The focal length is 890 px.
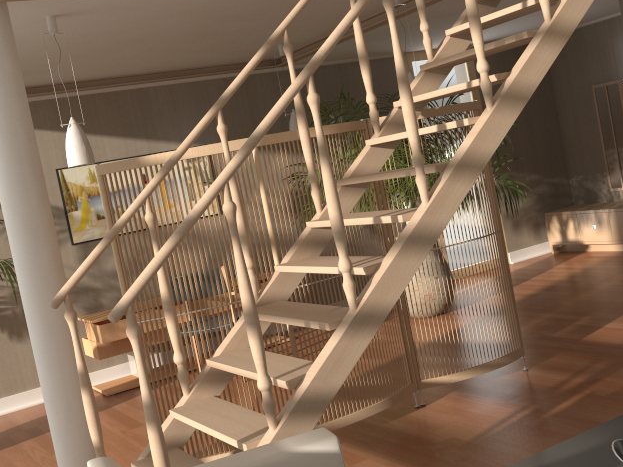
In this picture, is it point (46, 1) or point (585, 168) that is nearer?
point (46, 1)

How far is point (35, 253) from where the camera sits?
13.2 feet

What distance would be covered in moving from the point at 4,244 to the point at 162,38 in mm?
2278

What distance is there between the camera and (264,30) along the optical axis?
6.47 meters

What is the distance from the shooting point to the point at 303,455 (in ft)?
9.32

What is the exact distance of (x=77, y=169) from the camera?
744 cm

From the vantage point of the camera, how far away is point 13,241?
4043 mm

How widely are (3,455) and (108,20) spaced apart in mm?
2845

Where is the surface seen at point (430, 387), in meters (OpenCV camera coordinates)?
(0.67, 0.87, 4.98)

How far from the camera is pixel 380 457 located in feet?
14.2

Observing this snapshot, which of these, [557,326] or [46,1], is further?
[557,326]

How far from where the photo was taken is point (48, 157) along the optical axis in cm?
735

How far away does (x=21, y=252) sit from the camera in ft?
13.2

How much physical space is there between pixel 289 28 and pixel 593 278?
3.48 m

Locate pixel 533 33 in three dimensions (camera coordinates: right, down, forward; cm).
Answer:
(100, -91, 393)

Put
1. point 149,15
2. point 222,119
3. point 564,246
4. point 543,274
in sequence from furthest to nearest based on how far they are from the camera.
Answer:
1. point 564,246
2. point 543,274
3. point 149,15
4. point 222,119

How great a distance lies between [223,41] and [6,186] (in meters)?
2.99

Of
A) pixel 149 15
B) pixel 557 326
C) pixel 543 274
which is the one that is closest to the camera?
pixel 149 15

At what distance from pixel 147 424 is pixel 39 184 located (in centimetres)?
149

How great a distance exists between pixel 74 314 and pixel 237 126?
4466 mm

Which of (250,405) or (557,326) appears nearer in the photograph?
(250,405)

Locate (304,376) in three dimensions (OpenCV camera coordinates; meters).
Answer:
(-0.02, 0.54, 3.36)

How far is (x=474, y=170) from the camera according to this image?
367 cm
